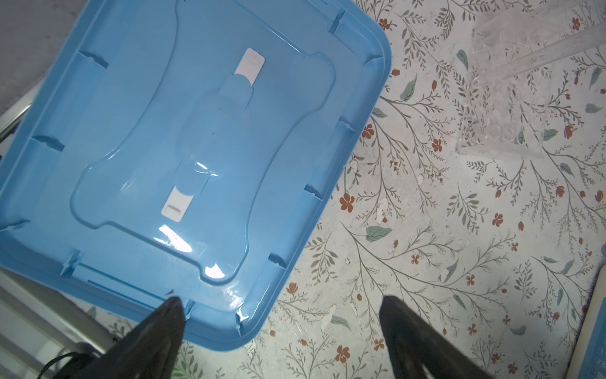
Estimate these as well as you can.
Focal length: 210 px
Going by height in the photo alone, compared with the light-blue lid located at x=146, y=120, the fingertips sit lower.
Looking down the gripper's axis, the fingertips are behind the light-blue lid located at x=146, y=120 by 13.3 cm.
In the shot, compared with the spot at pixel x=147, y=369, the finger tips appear higher.
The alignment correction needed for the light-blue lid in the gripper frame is 12.0 cm to the left and 5.3 cm up.
